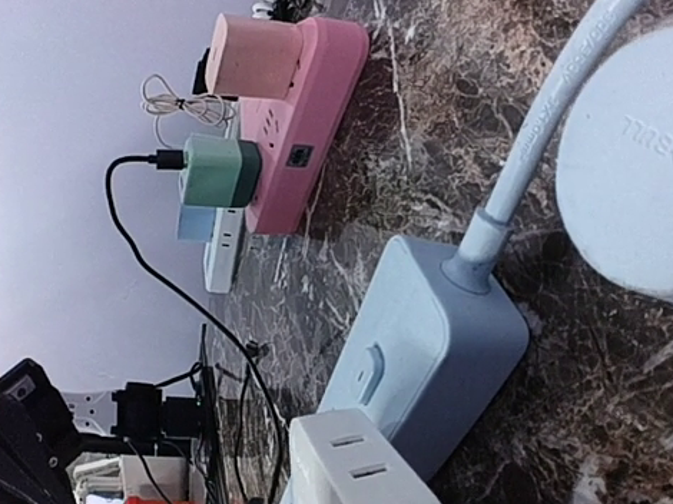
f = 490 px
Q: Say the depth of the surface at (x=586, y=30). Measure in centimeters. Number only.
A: 8
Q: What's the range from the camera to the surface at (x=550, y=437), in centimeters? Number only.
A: 10
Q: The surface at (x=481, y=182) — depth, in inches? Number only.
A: 6
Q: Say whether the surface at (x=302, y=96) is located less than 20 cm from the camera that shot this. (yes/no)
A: No
